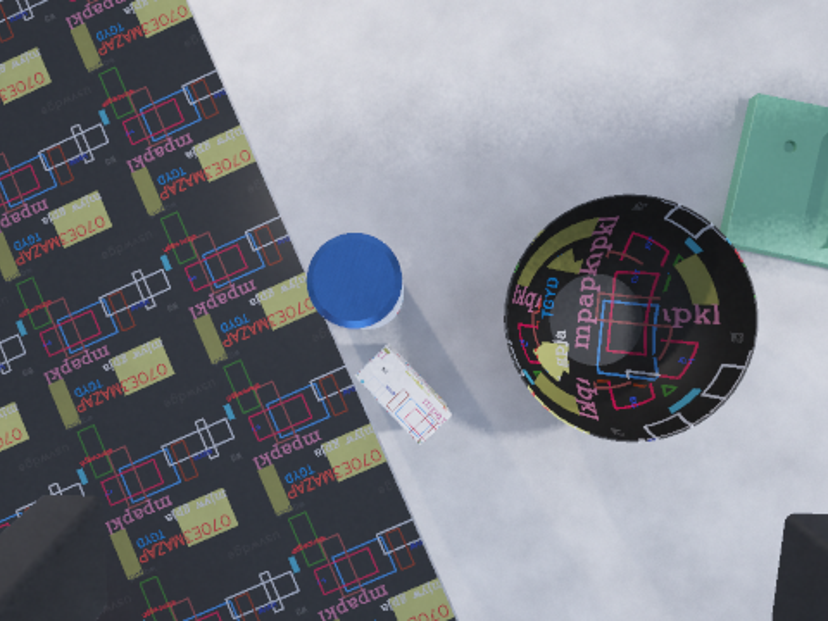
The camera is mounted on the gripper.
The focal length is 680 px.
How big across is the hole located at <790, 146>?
1 centimeter
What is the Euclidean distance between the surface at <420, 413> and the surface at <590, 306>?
16 centimeters
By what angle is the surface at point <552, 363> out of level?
48 deg
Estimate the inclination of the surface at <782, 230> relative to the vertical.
90 deg
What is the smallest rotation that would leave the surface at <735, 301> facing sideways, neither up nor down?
14 deg
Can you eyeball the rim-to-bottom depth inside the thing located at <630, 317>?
8 centimeters
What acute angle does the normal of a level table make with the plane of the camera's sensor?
88 deg
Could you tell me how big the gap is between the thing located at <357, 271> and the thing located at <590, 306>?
6 centimeters
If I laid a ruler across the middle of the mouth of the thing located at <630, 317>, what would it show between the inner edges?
15 centimeters
